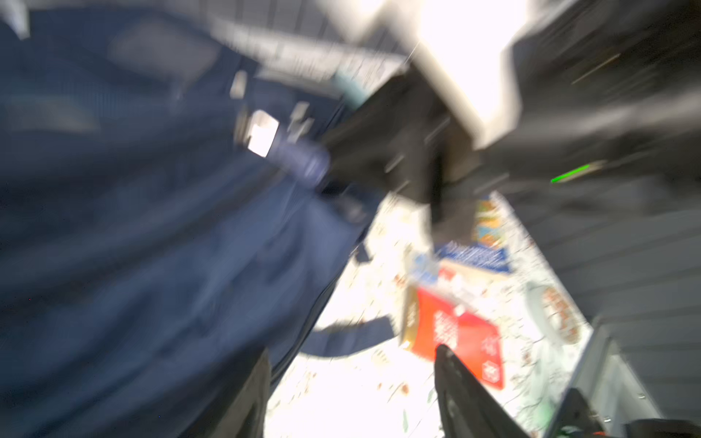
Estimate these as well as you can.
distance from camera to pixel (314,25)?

50.4 cm

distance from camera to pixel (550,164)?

10.7 cm

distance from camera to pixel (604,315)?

50.9 cm

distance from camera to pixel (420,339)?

30.6 cm

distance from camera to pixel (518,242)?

50.9 cm

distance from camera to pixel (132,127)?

18.7 cm

